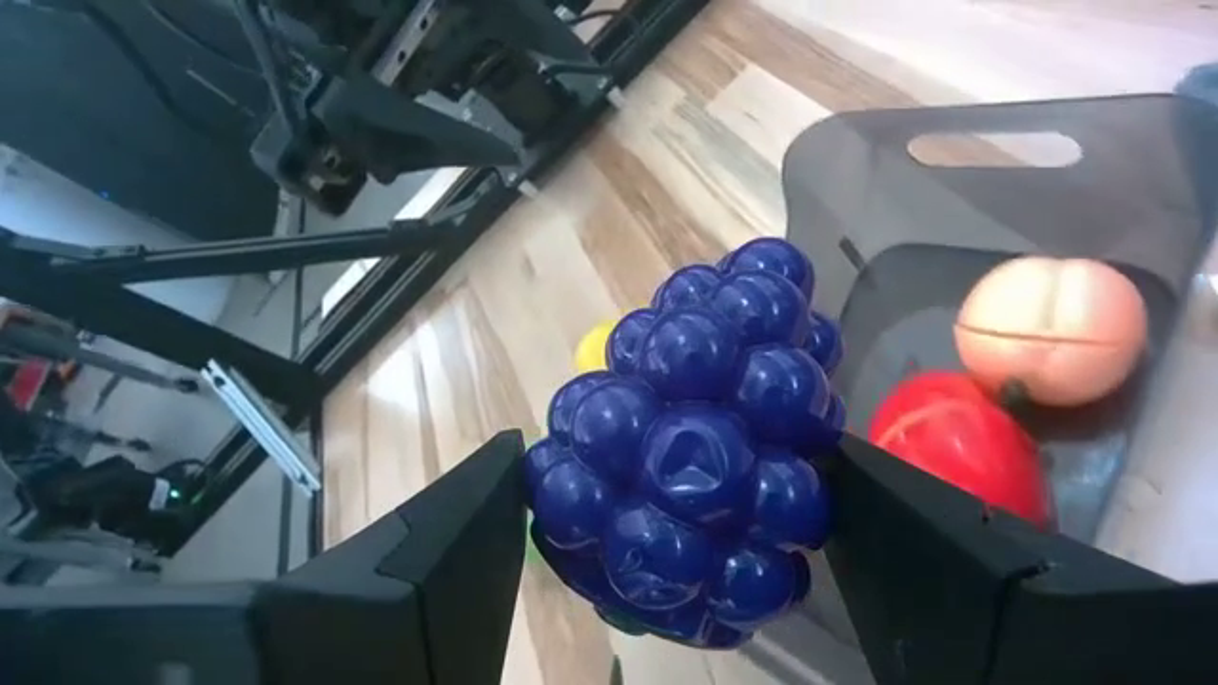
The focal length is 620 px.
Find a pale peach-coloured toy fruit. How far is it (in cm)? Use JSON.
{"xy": [1051, 330], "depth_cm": 19.5}
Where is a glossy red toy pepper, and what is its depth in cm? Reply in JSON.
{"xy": [956, 442], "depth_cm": 19.3}
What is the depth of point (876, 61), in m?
0.359
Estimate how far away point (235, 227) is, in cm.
355.6
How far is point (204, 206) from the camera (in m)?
3.471
